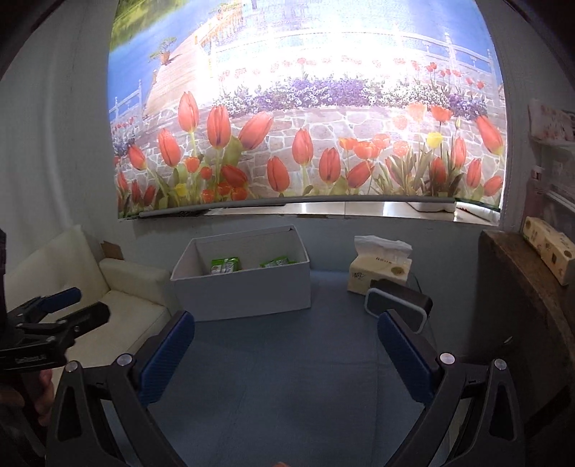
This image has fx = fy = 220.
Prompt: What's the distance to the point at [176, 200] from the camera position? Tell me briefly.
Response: 68.8 centimeters from the camera.

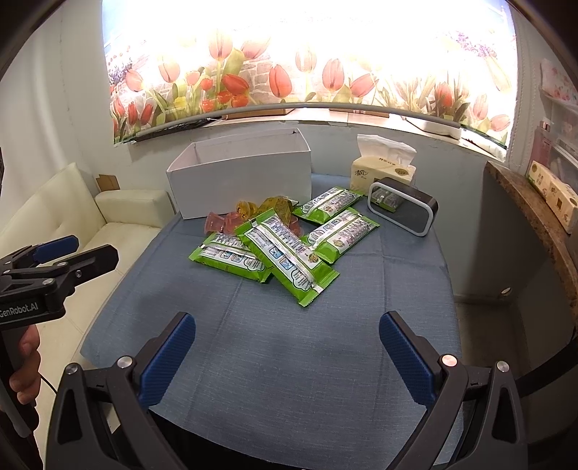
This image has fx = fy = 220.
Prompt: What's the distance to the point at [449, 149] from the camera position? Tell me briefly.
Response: 46.6 centimeters from the camera.

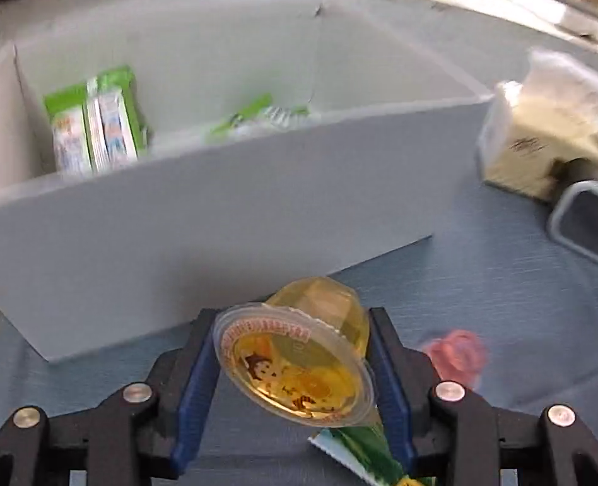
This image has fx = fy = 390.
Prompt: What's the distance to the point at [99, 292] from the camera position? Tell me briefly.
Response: 16.7 centimeters from the camera.

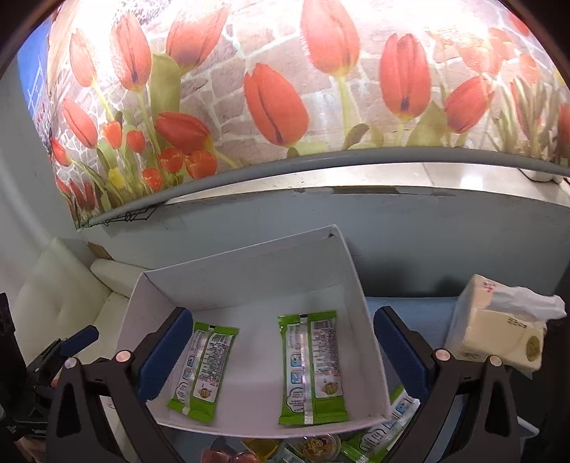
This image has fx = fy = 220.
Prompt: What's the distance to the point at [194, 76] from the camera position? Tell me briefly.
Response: 18.0 centimeters from the camera.

